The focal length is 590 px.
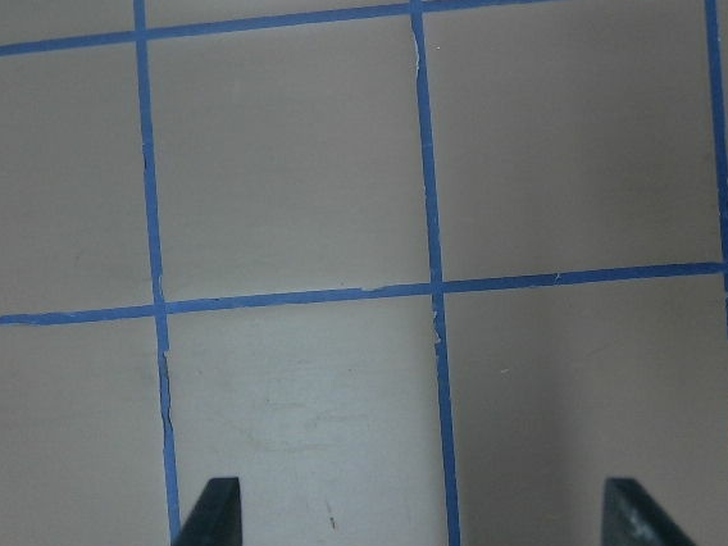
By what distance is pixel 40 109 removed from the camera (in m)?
0.527

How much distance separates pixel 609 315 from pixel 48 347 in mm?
485

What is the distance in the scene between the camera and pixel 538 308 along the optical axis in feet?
1.631

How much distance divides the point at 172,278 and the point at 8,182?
17.1cm

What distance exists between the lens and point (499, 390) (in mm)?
499

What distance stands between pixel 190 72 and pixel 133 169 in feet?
0.321

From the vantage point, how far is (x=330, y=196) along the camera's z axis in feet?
1.672

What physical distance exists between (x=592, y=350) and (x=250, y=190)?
320 mm

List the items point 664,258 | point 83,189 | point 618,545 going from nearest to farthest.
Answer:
point 618,545 < point 664,258 < point 83,189

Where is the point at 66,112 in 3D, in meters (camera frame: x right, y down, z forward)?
(-0.261, -0.141, 0.526)

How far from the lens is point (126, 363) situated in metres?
0.521

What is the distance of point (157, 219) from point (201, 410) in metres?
0.170

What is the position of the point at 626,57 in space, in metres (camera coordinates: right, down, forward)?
(0.218, -0.180, 0.493)

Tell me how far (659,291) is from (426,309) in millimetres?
193

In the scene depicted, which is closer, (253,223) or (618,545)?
(618,545)

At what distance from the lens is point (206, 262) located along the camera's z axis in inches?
20.34

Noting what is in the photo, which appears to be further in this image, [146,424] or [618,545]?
[146,424]

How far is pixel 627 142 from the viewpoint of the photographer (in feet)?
1.616

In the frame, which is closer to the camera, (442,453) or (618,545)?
(618,545)

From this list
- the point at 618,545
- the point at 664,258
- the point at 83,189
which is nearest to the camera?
the point at 618,545

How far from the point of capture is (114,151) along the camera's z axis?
523 mm

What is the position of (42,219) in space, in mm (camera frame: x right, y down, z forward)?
(-282, -47, 527)

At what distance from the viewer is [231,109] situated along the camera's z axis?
1.693 feet
